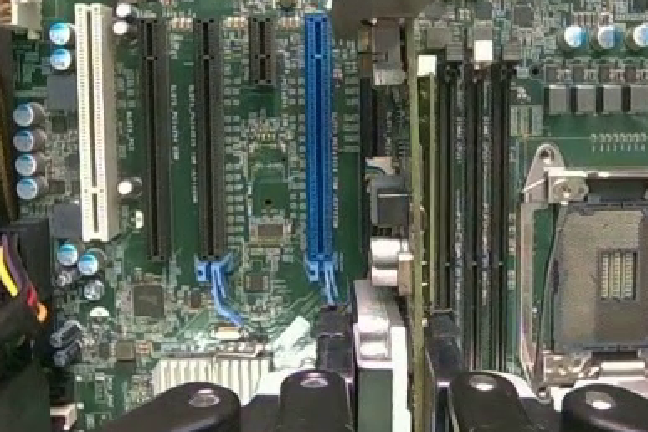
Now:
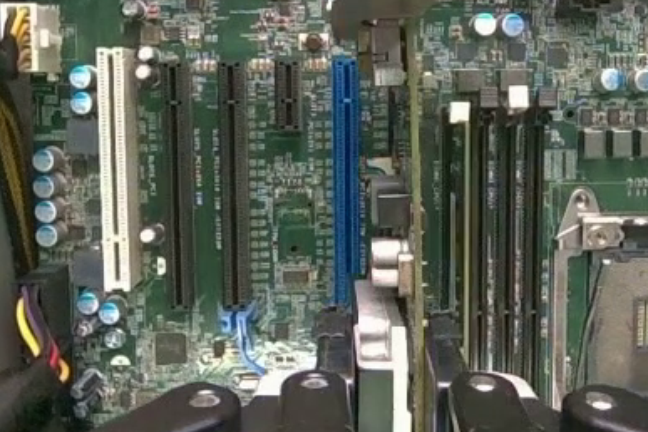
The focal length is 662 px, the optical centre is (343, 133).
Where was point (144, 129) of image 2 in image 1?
[122, 86]
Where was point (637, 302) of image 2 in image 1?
[601, 254]
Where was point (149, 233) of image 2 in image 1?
[127, 185]
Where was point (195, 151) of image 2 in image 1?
[171, 107]
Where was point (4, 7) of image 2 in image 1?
out of view
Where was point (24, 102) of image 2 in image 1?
[5, 58]
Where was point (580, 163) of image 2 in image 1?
[545, 119]
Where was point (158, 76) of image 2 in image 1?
[135, 33]
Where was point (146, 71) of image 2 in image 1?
[124, 27]
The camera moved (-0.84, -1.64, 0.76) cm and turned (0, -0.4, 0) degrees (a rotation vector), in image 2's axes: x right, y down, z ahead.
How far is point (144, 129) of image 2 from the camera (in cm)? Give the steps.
Same point in image 1: (122, 86)
Lens distortion: small
Corrected for the turn = (122, 86) rotated by (0, 0.4, 0) degrees = (127, 86)
Shift in y = 86 - 129 = -43 px
Pixels from centre = 86 - 133 = -47 px
Depth = (focal length × move down - pixels from centre × move ahead) / shift = (662 × (-1.64) - (-47) × 0.76) / (-43) = (-1085.68 - (-35.72)) / (-43) = -1049.96 / (-43) = 24.4 cm
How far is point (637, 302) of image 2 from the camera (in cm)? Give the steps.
Same point in image 1: (601, 254)
Lens distortion: small
Corrected for the turn = (601, 254) rotated by (0, 0.4, 0) degrees = (606, 254)
Shift in y = 254 - 302 = -48 px
Pixels from centre = 254 - 133 = 121 px
Depth = (focal length × move down - pixels from centre × move ahead) / shift = (662 × (-1.64) - 121 × 0.76) / (-48) = (-1085.68 - 91.96) / (-48) = -1177.64 / (-48) = 24.5 cm
